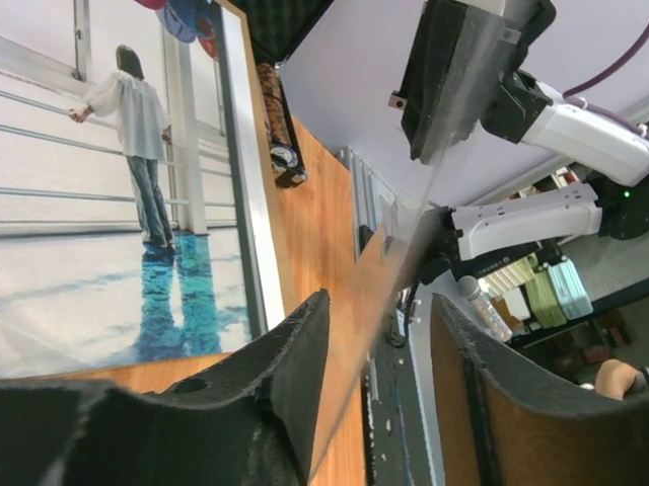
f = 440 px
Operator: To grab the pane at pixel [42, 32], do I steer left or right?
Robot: left
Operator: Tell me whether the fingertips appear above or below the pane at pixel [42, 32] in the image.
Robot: below
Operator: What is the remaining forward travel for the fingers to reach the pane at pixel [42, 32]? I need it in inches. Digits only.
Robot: 9.1
